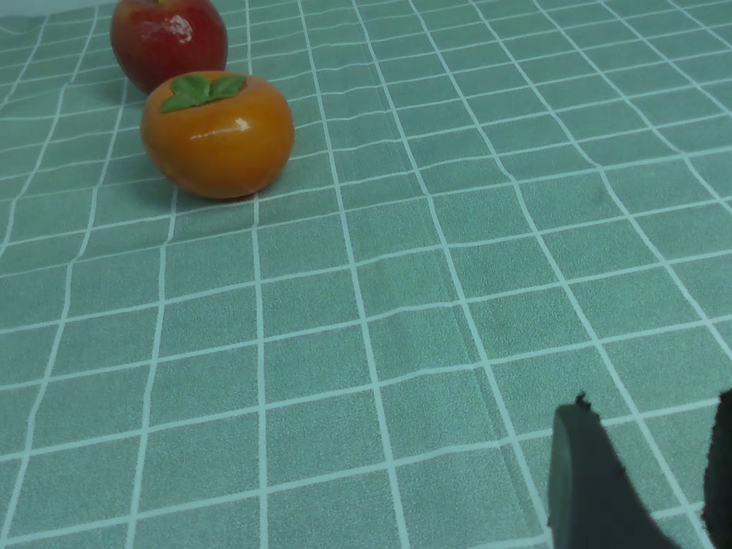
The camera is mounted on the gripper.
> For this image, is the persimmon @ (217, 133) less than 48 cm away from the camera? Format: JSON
{"result": true}
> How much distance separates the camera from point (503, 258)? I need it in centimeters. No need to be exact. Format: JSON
{"result_cm": 34}
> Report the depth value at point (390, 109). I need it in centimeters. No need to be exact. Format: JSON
{"result_cm": 47}
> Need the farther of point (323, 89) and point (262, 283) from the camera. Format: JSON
{"result": "point (323, 89)"}
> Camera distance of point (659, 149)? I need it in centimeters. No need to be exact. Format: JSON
{"result_cm": 39}
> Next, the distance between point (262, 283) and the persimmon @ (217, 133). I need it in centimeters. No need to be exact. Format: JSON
{"result_cm": 9}
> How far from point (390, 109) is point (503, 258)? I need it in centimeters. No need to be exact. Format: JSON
{"result_cm": 18}
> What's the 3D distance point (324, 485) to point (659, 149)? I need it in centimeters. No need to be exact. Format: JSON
{"result_cm": 27}
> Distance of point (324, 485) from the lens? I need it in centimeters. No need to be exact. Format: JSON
{"result_cm": 25}
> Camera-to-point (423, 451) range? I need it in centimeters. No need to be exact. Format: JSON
{"result_cm": 26}
